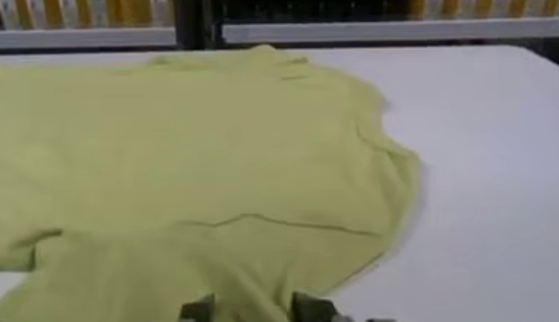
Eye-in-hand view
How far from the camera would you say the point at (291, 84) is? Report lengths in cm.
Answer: 49.1 centimeters
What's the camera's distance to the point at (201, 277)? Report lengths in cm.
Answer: 23.9 centimeters
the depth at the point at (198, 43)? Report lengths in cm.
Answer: 108.6 centimeters
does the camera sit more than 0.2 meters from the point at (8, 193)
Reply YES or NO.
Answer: YES
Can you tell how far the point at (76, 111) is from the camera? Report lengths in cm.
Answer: 44.3 centimeters
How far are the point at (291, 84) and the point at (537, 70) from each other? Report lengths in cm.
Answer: 24.1 centimeters
